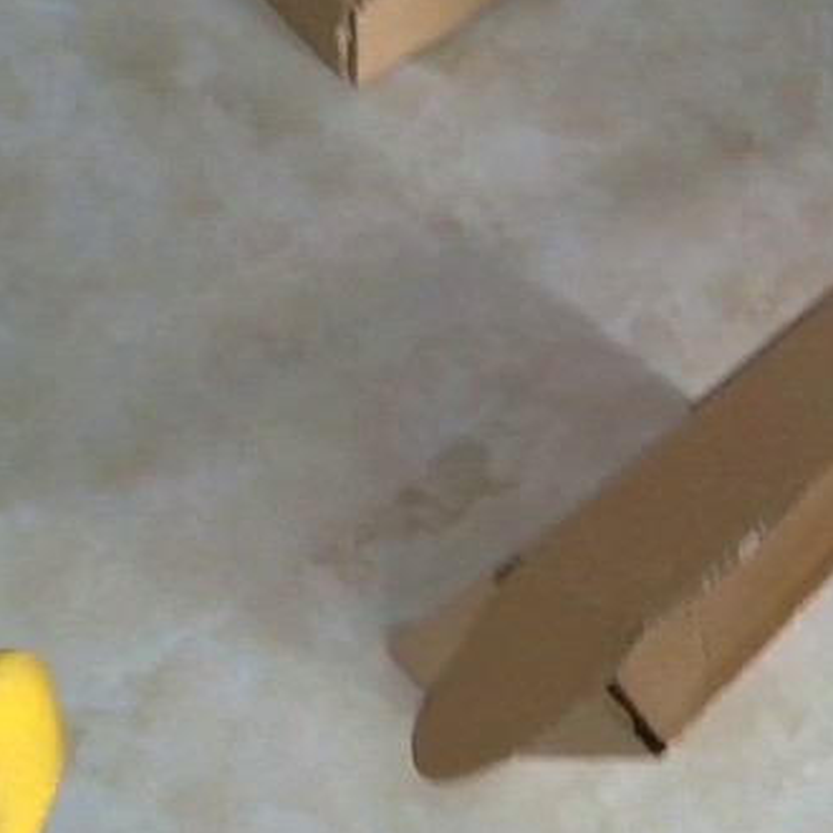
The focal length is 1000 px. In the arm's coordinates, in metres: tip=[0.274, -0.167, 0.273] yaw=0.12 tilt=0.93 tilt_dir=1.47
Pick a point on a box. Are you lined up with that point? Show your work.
Box: at (591, 647)
Going straight down, the gripper lands at: (321, 782)
Gap right in the picture ≈ 0.029 m
Gap up in the picture ≈ 0.019 m
Picture right, in the arm's axes = (cos(yaw), sin(yaw)) = (cos(0.12), sin(0.12)) = (0.993, 0.120)
Picture up, in the arm's axes = (-sin(yaw), cos(yaw)) = (-0.120, 0.993)
Move = gap right × picture right + gap up × picture up = 0.029 × (0.993, 0.120) + 0.019 × (-0.120, 0.993) = (0.027, 0.022) m
Target = tip + move = (0.274, -0.167) + (0.027, 0.022) = (0.301, -0.145) m
Distance to move = √(0.027² + 0.022²) = 0.035 m
Lined up (within 0.02 m)? 0.035 ≥ 0.02, so no
